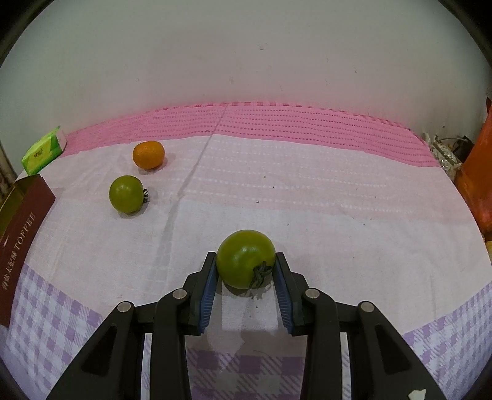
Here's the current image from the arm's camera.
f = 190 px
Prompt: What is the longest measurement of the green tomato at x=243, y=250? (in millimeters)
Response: Approximately 36 mm.

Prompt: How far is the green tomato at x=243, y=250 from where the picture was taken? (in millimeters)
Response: Approximately 102 mm.

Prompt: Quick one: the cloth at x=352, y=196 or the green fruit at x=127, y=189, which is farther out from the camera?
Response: The cloth.

